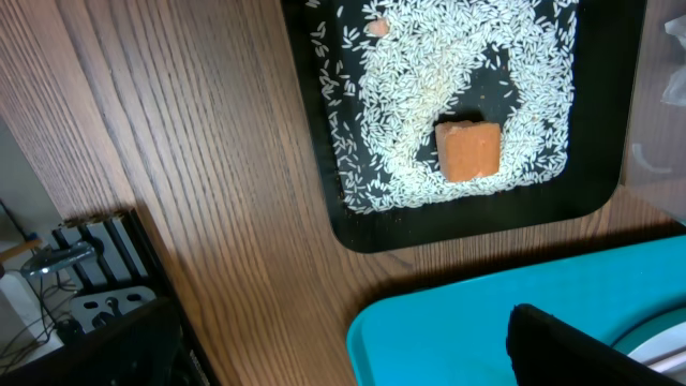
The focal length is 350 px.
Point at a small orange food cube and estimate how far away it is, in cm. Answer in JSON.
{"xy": [467, 140], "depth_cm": 22.2}
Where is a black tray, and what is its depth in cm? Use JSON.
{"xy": [558, 199], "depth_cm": 26.2}
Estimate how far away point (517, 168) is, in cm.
25.4
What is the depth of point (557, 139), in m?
0.246
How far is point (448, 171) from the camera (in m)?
0.233
